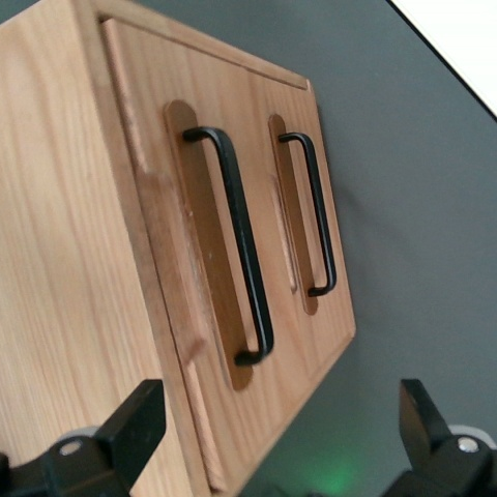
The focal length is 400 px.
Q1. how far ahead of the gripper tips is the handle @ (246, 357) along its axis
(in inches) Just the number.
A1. 5.1

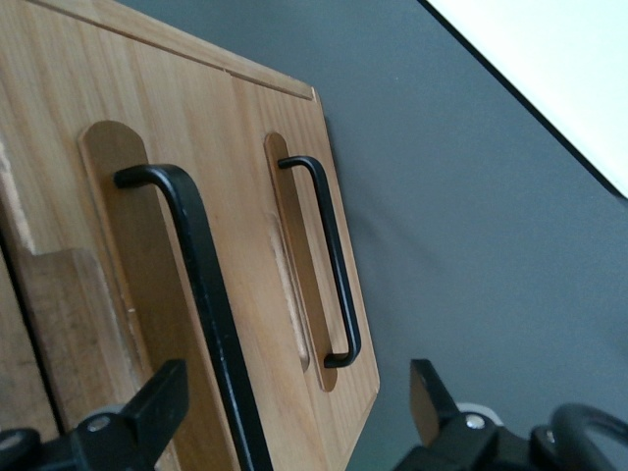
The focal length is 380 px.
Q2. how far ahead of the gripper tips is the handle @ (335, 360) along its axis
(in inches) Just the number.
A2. 5.7

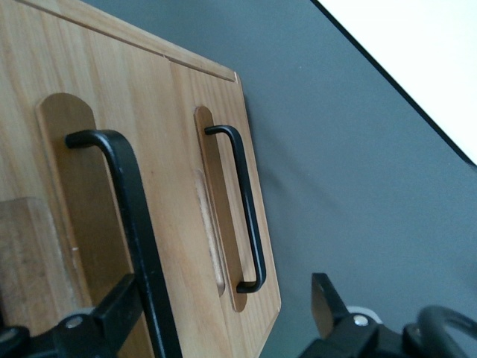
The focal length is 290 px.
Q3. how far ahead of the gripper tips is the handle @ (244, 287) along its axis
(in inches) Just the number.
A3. 5.2

